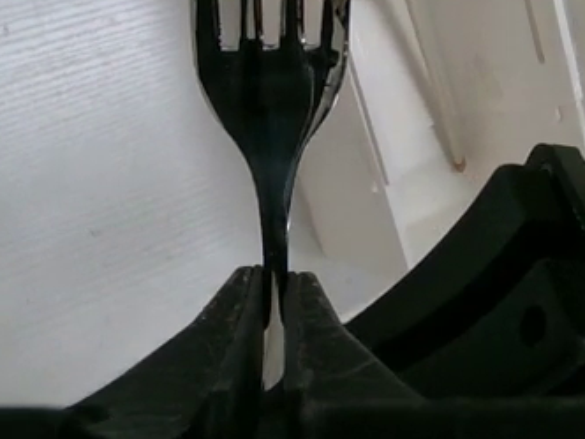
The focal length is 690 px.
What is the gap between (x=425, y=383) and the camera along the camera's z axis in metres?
0.149

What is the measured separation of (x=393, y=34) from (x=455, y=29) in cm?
3.9

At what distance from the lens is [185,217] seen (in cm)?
36.2

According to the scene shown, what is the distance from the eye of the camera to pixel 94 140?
0.336 metres

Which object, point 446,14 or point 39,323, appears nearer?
point 39,323

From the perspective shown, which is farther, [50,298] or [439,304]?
[50,298]

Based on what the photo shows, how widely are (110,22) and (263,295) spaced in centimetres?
25.3

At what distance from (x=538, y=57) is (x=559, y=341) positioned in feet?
0.977

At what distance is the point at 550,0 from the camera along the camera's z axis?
0.361 m

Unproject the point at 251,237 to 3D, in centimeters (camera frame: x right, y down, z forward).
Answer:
(-2.3, 1.0, 38.2)

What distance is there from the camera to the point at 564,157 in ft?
0.503

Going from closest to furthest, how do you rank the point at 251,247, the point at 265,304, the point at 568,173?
the point at 265,304, the point at 568,173, the point at 251,247

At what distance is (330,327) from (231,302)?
0.069ft

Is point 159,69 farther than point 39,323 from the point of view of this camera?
Yes

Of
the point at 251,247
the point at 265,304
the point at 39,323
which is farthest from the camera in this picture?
the point at 251,247

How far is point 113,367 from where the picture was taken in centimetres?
34.5

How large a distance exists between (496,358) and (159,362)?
0.070 meters

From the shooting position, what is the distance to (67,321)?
1.089 ft

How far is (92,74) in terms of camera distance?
0.334 m

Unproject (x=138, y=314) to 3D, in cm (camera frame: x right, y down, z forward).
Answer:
(-7.8, 4.8, 35.0)

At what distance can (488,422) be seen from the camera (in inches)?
1.30

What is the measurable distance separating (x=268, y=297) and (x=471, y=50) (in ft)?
1.102

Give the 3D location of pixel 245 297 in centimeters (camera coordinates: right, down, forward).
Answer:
(-0.8, 1.4, 12.2)
